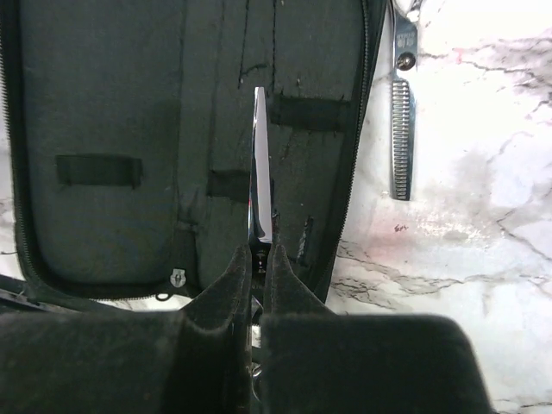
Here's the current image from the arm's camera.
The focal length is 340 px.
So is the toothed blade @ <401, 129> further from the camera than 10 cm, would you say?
yes
